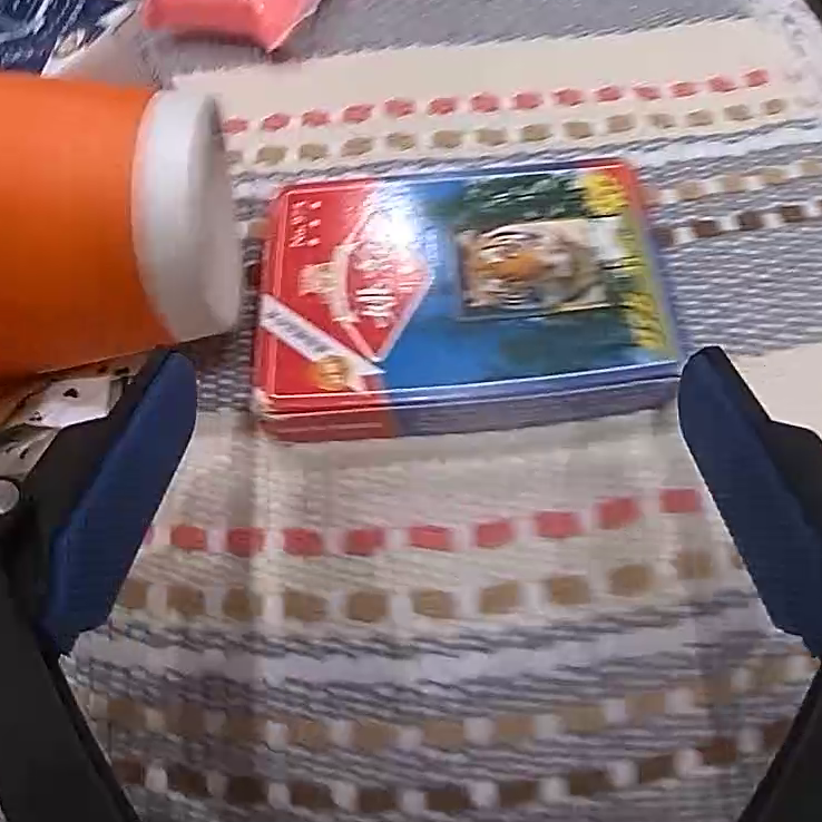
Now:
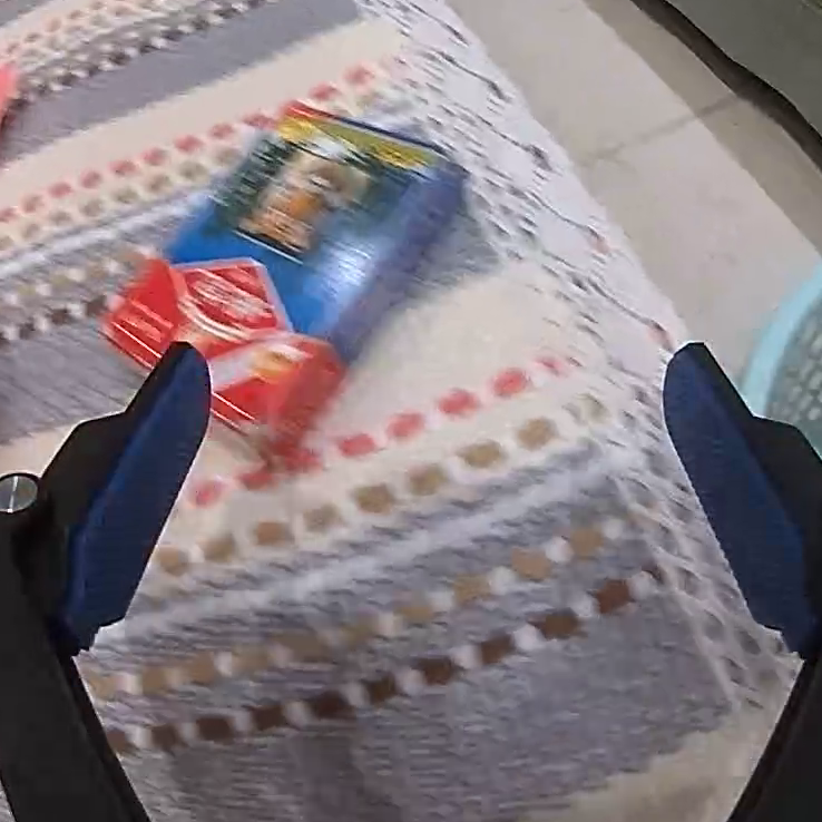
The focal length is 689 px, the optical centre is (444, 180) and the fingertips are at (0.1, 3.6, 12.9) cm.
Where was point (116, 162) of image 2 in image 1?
[471, 93]
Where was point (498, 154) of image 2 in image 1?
out of view
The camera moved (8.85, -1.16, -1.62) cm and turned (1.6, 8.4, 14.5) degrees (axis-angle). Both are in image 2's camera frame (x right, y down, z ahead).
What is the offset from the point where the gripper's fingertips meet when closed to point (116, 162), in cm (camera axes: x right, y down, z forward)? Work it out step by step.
In image 1: (471, 93)
Lens distortion: too large to triangulate
Depth by eye ~ 22.3 cm
Right of the camera ~ -11.6 cm
Down from the camera ~ -0.7 cm
Offset = (right, down, depth) - fingertips = (-11.6, -0.7, 22.3) - (0.1, 3.6, 12.9) = (-11.7, -4.3, 9.4) cm
Would the fingertips close on that exact spot? no
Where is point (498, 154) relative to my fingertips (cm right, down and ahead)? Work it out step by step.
In image 1: out of view, so can't triangulate
Depth by eye ~ 20.3 cm
Right of the camera = (x - centre x) * depth / focal length = (498 - 444) * 20.3 / 689 = 1.6 cm
Down from the camera = (y - centre y) * depth / focal length = (154 - 180) * 20.3 / 689 = -0.8 cm
Offset = (right, down, depth) - fingertips = (1.6, -0.8, 20.3) - (0.1, 3.6, 12.9) = (1.5, -4.4, 7.4) cm
Would the fingertips close on that exact spot? no
